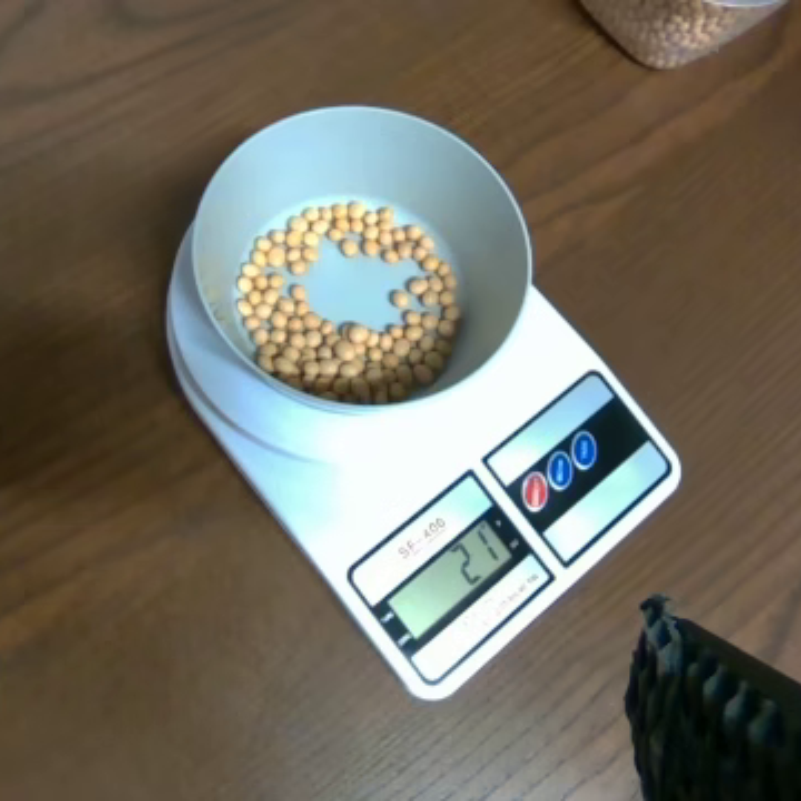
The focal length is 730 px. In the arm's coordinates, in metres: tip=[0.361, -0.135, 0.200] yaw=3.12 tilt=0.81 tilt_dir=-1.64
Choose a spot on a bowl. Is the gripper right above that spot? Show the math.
Bowl: pixel (354, 190)
Spot straight below the gripper: (281, 663)
Offset right in the image ≈ 0.025 m
Offset up in the image ≈ 0.185 m
Image right, in the arm's axes = (cos(yaw), sin(yaw)) = (cos(3.12), sin(3.12)) = (-1.000, 0.022)
Image up, in the arm's axes = (-sin(yaw), cos(yaw)) = (-0.022, -1.000)
Move = offset right * image right + offset up * image up = 0.025 * (-1.000, 0.022) + 0.185 * (-0.022, -1.000) = (-0.029, -0.184) m
Goal = tip + move = (0.361, -0.135) + (-0.029, -0.184) = (0.332, -0.319) m
Distance to move = sqrt((-0.029)^2 + (-0.184)^2) = 0.186 m
Lined up (within 0.02 m)? 0.186 >= 0.02, so no
